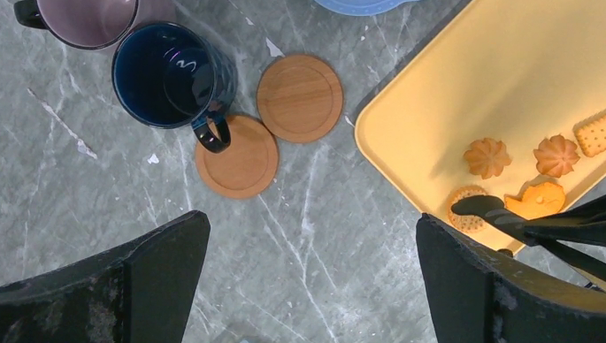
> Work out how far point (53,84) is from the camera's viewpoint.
about 43.0cm
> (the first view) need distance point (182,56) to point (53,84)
about 15.3cm
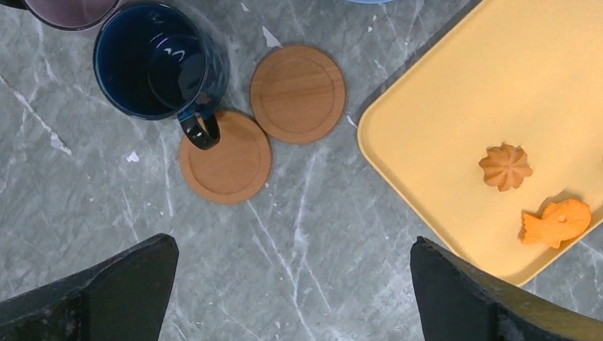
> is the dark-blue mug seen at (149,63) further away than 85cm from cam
no
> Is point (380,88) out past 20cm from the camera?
yes
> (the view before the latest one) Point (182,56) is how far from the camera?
about 39.9cm
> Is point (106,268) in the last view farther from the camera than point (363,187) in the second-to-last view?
no
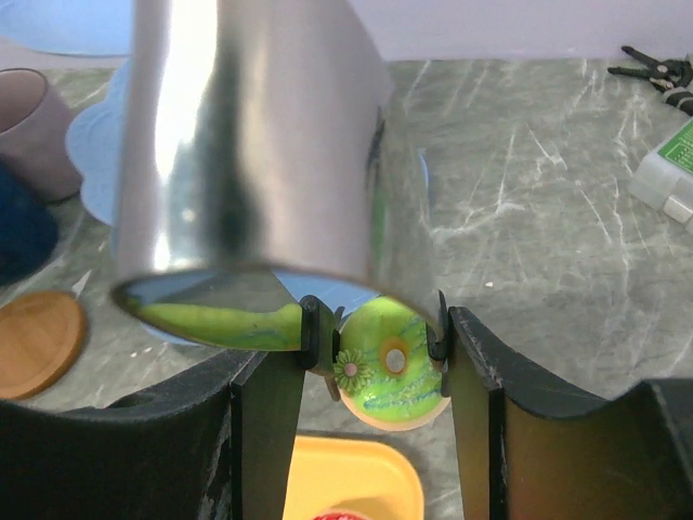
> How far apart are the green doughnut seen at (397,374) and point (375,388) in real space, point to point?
about 0.8cm
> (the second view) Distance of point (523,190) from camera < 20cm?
no
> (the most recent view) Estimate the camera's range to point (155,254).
about 7.3cm
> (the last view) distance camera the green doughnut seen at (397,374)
about 13.5cm
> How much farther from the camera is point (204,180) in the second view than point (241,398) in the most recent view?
33.3cm
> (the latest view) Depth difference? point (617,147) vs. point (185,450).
about 32.8cm
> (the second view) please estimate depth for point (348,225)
about 41.7cm
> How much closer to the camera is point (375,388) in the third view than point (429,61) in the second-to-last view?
25.6cm
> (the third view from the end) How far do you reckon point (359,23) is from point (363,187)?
about 17.0cm
